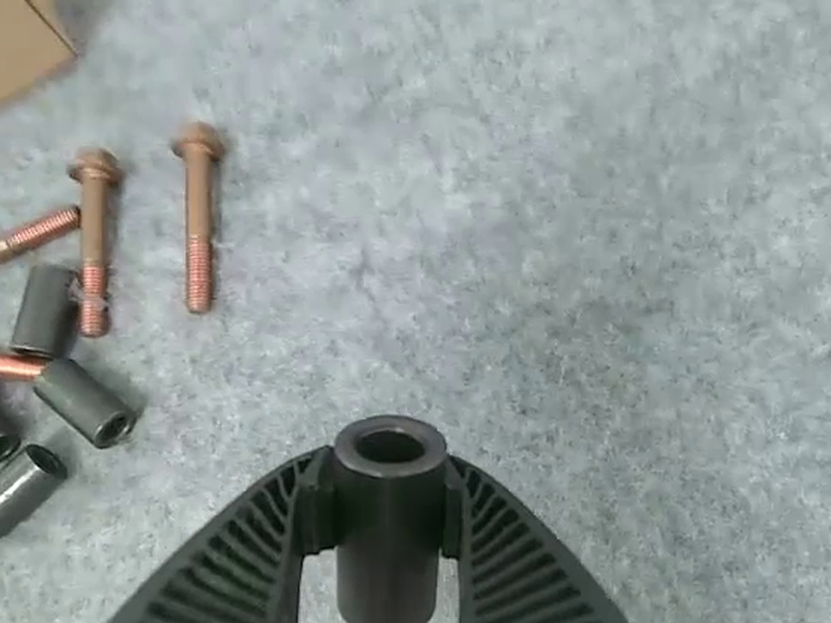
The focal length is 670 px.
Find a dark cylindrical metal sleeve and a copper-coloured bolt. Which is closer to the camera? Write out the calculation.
Dark cylindrical metal sleeve: at (388, 557), depth ≈ 12.4 cm
Copper-coloured bolt: at (198, 143), depth ≈ 26.8 cm
Depths: 12.4 < 26.8
Answer: dark cylindrical metal sleeve
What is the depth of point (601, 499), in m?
0.228
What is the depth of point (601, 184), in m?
0.257
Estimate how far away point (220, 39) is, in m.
0.296
